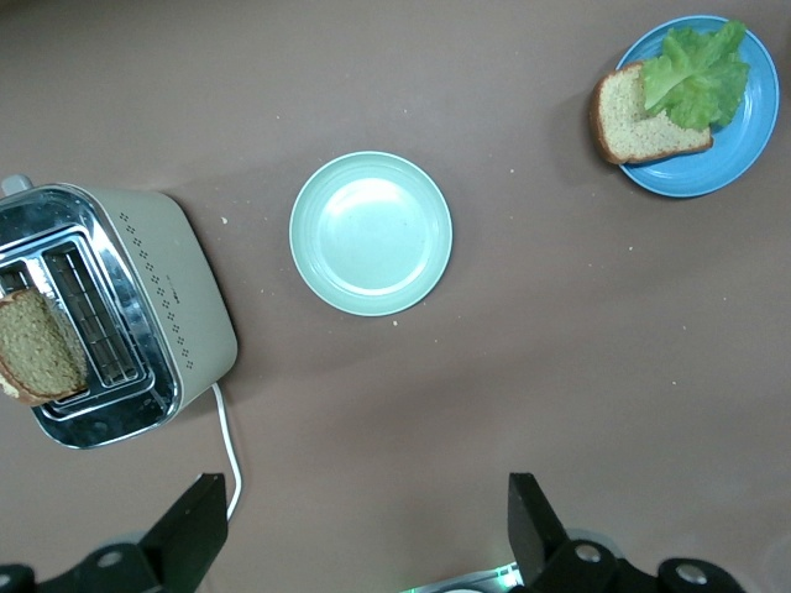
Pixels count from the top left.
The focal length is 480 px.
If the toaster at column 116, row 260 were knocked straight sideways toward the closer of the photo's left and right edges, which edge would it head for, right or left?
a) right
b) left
b) left
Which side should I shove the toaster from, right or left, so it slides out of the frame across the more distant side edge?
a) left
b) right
a) left
